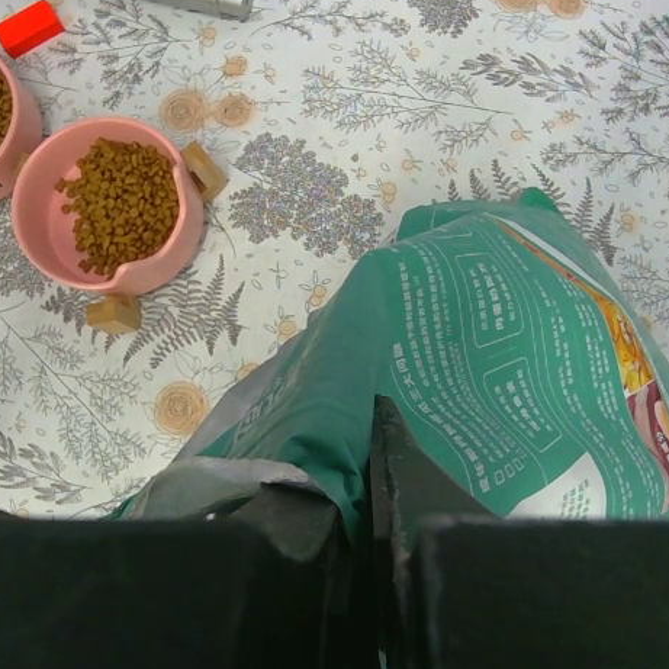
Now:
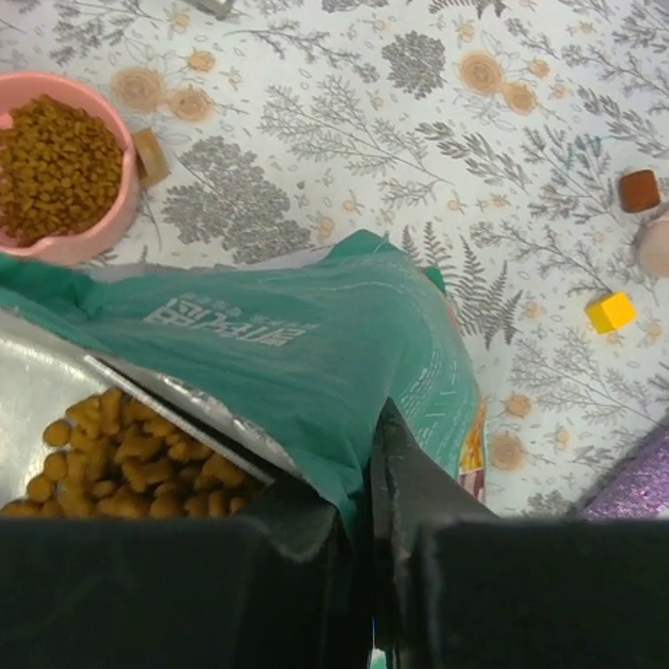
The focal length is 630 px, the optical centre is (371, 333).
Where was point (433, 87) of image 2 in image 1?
[468, 20]
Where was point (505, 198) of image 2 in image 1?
[573, 111]
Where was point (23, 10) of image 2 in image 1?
[73, 71]
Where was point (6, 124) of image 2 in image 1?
[76, 175]
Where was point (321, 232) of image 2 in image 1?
[385, 199]
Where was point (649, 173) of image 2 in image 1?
out of view
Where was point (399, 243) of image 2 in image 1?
[468, 188]
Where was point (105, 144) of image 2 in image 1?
[161, 168]
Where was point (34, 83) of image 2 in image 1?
[88, 130]
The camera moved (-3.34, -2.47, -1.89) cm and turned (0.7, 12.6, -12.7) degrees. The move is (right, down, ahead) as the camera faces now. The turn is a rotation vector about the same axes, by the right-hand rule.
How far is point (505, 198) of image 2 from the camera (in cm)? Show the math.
In image 1: (573, 111)
Lens distortion: small
Without the rotation = (573, 111) rotated by (-0.7, -12.6, 12.7) degrees = (469, 163)
Parallax in x = 469 - 505 = -36 px
Pixels from centre = 469 - 371 = 98 px
Depth = (focal length · move right - pixels from centre · move ahead) / parallax = (630 · (-3.34) - 98 · (-1.89)) / (-36) = (-2104.2 - (-185.22)) / (-36) = -1918.98 / (-36) = 53.3 cm
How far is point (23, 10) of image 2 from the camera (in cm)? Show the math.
In image 1: (73, 71)
Lens distortion: small
Without the rotation = (73, 71) rotated by (-0.7, -12.6, 12.7) degrees = (-38, -37)
Parallax in x = -38 - 23 = -61 px
Pixels from centre = -38 - 371 = -409 px
Depth = (focal length · move right - pixels from centre · move ahead) / parallax = (630 · (-3.34) - (-409) · (-1.89)) / (-61) = (-2104.2 - 773.01) / (-61) = -2877.21 / (-61) = 47.2 cm
